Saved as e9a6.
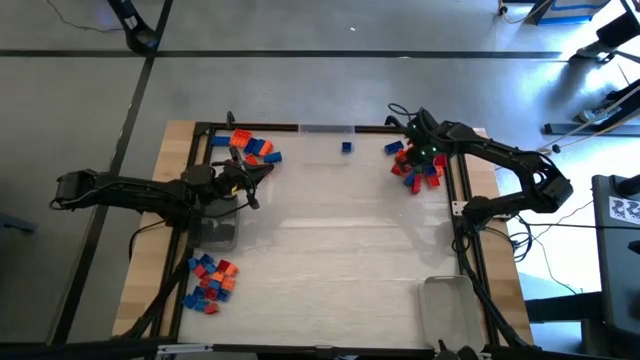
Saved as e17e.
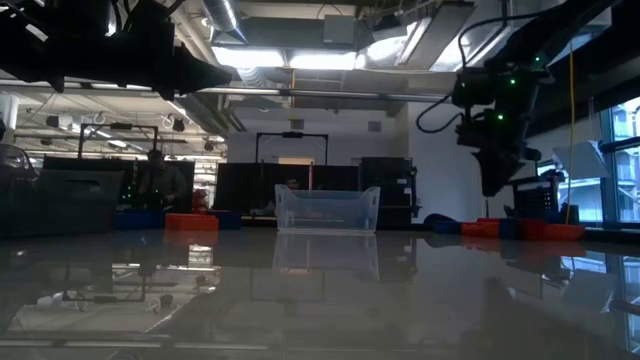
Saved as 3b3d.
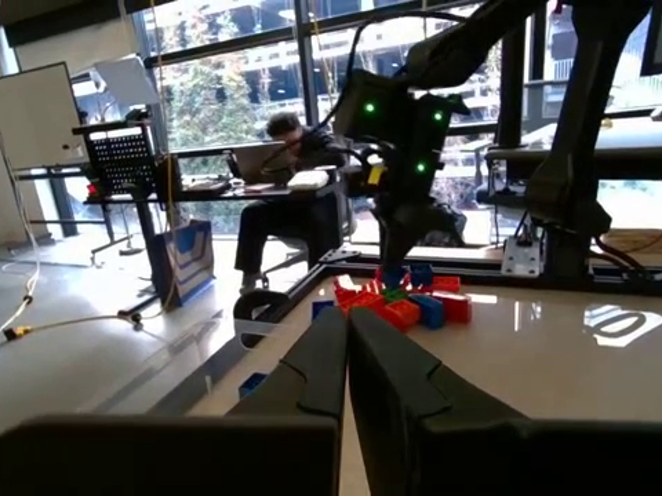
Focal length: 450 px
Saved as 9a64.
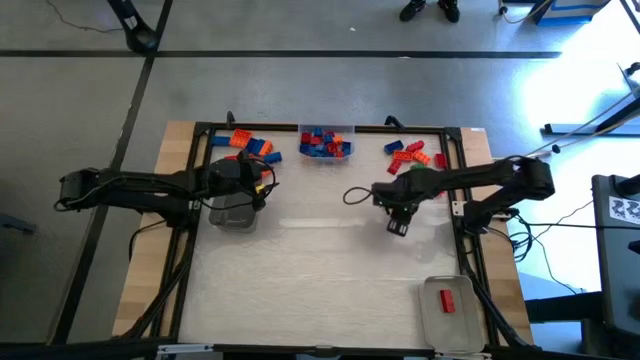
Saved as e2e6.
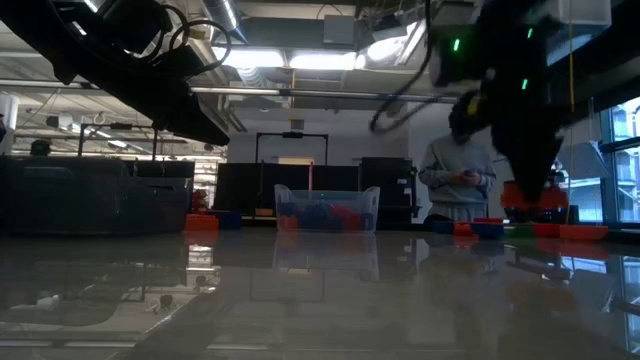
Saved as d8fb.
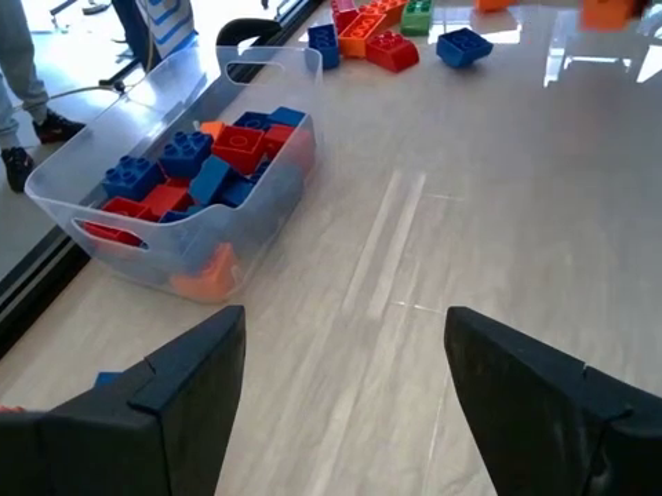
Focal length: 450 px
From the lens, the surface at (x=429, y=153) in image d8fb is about 36 cm away.
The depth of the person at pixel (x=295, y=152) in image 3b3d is 226 cm.
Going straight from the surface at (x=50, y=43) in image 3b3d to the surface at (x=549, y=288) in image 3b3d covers 455 cm.
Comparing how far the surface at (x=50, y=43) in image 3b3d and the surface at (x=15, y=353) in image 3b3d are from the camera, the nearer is the surface at (x=15, y=353) in image 3b3d.
